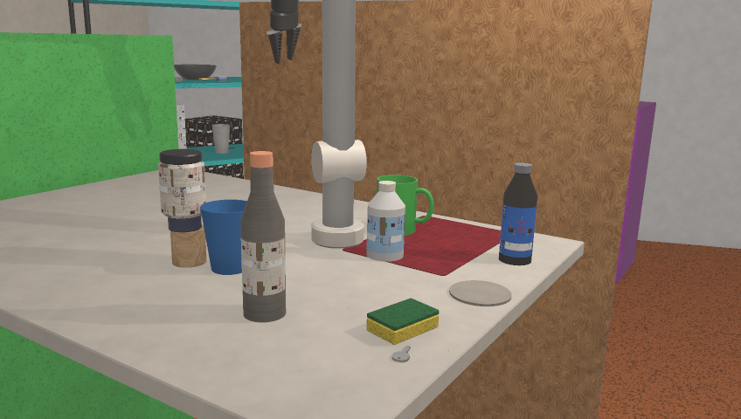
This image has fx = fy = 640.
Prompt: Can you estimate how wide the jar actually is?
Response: 7.2 cm.

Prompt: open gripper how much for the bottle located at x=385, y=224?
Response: 6.4 cm.

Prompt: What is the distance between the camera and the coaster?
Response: 98.6 cm.

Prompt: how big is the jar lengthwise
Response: 11.1 cm.

